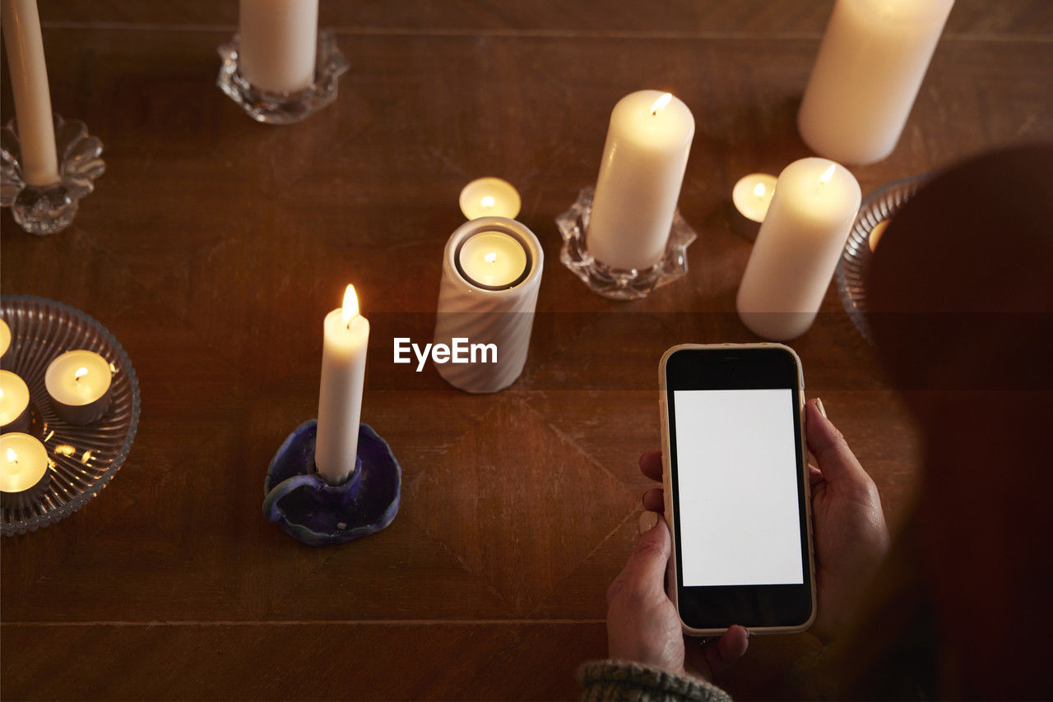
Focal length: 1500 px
Operator: What's farther from the viewpoint: the smartphone @ (x=737, y=488) or the spot at (x=383, y=53)?
Robot: Between the smartphone @ (x=737, y=488) and the spot at (x=383, y=53), the one lying at greater depth is the spot at (x=383, y=53).
Operator: Depth of the ribbed ceramic candle holder @ (x=487, y=314) from the viewer (cm)?
Robot: Relative to the camera, the ribbed ceramic candle holder @ (x=487, y=314) sits at a depth of 77.9 centimeters.
Operator: does the spot at (x=608, y=226) sit further than 43 centimeters away from the lens
Answer yes or no.
Robot: yes
